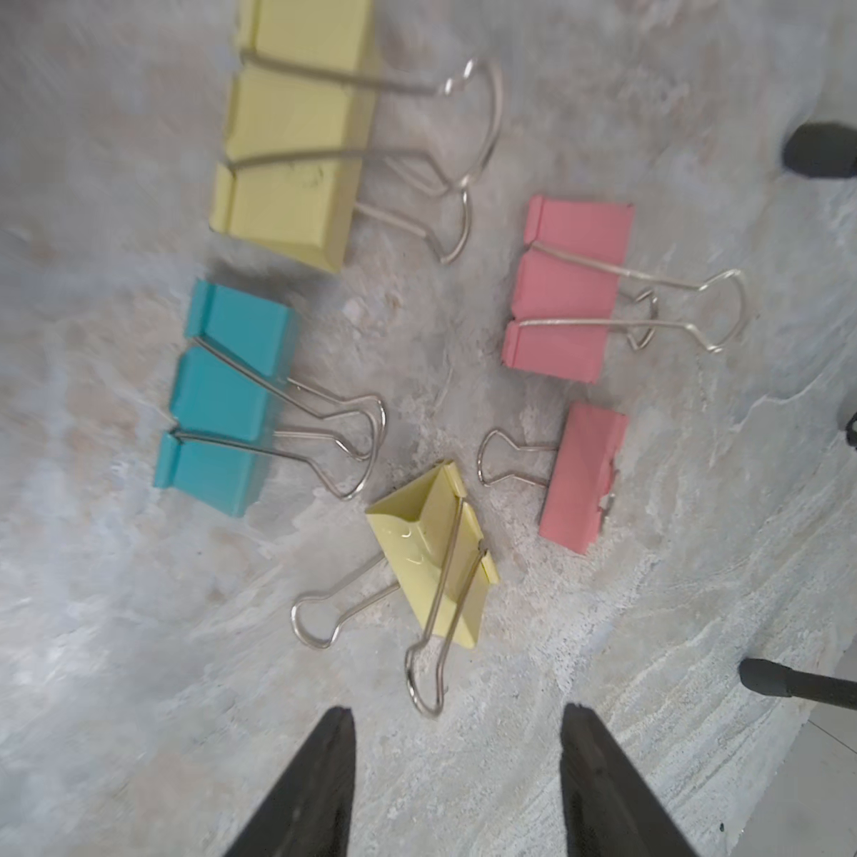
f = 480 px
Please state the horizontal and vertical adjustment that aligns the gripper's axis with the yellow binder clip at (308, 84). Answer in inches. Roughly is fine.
left 1 in, up 4 in
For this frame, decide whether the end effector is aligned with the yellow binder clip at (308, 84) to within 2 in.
no
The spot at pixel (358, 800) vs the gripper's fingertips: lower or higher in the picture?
lower
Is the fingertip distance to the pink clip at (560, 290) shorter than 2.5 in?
no
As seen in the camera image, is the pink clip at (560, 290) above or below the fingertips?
above
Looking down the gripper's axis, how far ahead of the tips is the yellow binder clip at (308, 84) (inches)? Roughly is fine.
around 3 in
